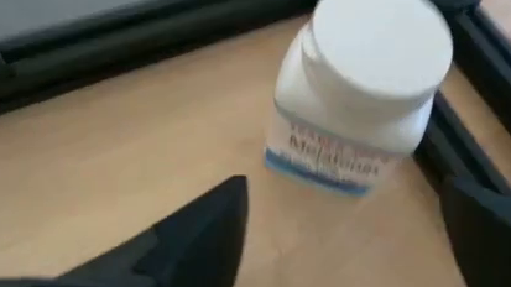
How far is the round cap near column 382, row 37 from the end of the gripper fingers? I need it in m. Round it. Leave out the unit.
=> 0.04
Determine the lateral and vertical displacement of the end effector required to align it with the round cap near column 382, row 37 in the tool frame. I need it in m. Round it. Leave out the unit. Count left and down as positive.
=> (-0.01, -0.04)
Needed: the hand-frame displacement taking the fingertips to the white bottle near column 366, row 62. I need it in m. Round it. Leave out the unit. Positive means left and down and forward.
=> (0.00, -0.03, 0.01)
